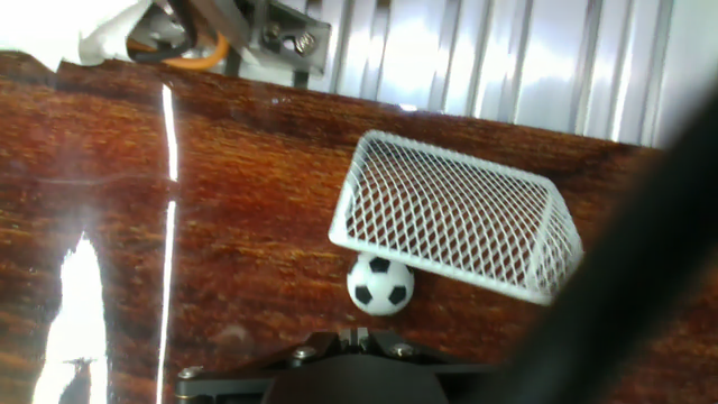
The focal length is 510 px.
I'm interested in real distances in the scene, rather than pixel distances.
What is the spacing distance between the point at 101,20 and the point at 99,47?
0.017 m

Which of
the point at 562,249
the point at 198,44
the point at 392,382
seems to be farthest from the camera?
the point at 198,44

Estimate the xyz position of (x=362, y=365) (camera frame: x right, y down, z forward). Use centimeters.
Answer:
(0.0, 3.8, 11.4)

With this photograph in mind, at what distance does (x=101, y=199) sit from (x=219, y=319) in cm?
9.3

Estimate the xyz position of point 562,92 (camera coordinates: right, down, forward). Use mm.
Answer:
(111, -58, 283)

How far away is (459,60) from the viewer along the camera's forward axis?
0.283 m

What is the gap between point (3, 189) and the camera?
0.283 m

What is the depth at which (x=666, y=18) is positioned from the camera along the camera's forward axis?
0.283 metres

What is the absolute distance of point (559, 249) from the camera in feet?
0.803

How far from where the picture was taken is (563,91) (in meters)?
0.283

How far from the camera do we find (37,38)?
26.3 centimetres

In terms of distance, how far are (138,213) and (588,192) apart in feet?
0.820

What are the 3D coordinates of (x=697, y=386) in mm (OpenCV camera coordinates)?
(187, 106, 283)

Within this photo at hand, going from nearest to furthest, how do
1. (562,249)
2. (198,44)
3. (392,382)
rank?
(392,382) → (562,249) → (198,44)

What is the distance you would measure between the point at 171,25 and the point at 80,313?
0.167 meters

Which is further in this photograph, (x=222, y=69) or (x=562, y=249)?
(x=222, y=69)

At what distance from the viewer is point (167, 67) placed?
0.919ft

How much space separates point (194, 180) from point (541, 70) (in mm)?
202

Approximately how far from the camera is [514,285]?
0.222m

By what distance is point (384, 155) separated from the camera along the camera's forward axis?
27.7cm

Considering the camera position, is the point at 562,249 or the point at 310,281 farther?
the point at 310,281

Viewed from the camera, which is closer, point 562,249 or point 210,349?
point 562,249

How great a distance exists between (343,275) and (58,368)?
16.8cm
